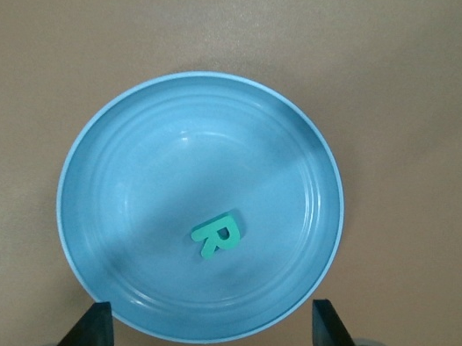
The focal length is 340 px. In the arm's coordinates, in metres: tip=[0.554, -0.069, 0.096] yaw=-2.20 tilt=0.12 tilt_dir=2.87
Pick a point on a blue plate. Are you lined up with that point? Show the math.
Blue plate: at (199, 211)
Going straight down, the gripper lands at: (214, 235)
Gap right in the picture ≈ -0.011 m
Gap up in the picture ≈ 0.015 m
Picture right, in the arm's axes = (cos(yaw), sin(yaw)) = (cos(-2.20), sin(-2.20)) = (-0.589, -0.808)
Picture up, in the arm's axes = (-sin(yaw), cos(yaw)) = (0.808, -0.589)
Move = gap right × picture right + gap up × picture up = -0.011 × (-0.589, -0.808) + 0.015 × (0.808, -0.589) = (0.019, 0.000) m
Goal = tip + move = (0.554, -0.069) + (0.019, 0.000) = (0.573, -0.069) m
Length of the move = √(0.019² + 0.000²) = 0.019 m
Lined up (within 0.02 m)? 0.019 < 0.02, so yes
